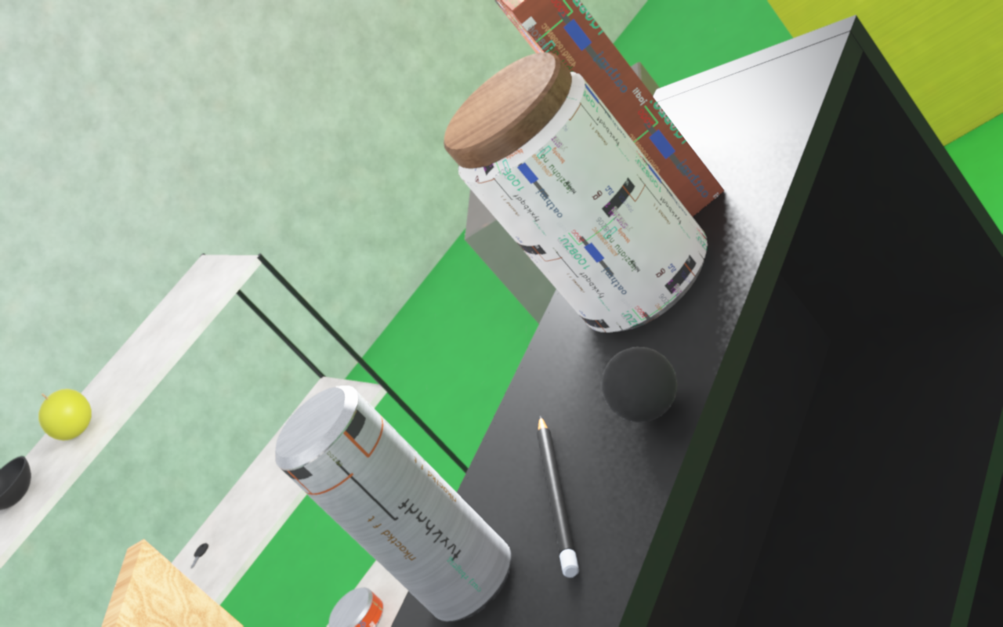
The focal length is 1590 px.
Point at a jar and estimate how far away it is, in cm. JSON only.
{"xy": [576, 193], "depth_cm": 86.8}
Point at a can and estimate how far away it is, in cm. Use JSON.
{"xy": [392, 503], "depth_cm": 78.1}
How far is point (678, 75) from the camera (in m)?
4.48
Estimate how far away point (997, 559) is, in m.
1.32
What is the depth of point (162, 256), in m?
4.14
